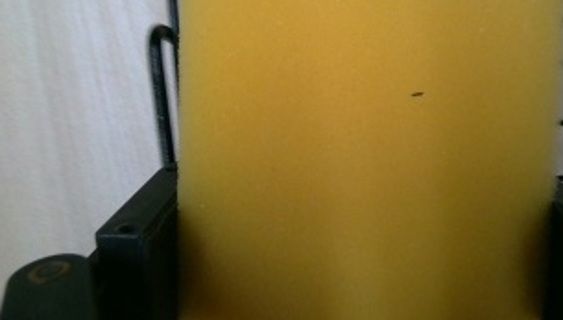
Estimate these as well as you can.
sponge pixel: (368, 160)
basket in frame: NO
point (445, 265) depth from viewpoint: 62 mm
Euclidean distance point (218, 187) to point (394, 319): 35 mm
